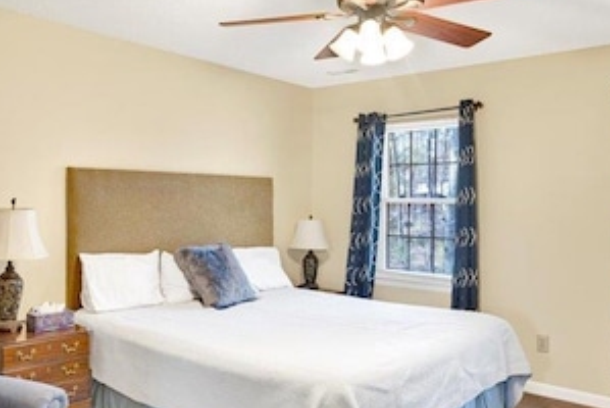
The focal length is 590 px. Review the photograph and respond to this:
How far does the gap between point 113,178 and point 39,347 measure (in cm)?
137

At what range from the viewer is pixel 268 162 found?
5364mm

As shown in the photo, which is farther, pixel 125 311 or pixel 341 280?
pixel 341 280

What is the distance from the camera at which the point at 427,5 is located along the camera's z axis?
8.41 feet

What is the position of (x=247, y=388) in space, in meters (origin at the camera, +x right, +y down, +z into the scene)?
(-0.26, 0.82, 2.56)

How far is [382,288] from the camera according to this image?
210 inches

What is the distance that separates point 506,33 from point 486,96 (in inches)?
31.6

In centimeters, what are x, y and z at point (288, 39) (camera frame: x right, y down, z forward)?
(-13, -112, 405)

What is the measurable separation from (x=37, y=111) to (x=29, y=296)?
118 centimetres

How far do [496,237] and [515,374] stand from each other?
131cm

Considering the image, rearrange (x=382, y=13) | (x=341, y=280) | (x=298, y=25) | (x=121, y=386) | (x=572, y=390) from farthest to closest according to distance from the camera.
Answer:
(x=341, y=280) → (x=572, y=390) → (x=298, y=25) → (x=121, y=386) → (x=382, y=13)

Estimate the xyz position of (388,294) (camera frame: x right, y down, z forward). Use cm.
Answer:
(71, 81, 529)

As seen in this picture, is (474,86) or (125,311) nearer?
(125,311)

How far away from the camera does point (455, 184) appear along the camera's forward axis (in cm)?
491

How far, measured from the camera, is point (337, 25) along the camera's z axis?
3730mm

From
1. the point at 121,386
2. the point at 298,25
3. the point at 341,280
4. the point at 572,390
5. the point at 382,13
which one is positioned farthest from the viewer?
the point at 341,280

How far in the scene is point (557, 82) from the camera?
14.8 feet

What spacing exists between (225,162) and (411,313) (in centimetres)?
203

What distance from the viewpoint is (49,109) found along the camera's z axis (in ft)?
11.9

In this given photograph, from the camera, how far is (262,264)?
479 centimetres

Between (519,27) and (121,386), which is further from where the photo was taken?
(519,27)

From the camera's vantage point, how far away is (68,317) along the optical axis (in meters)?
3.21

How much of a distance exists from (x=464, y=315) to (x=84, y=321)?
91.8 inches
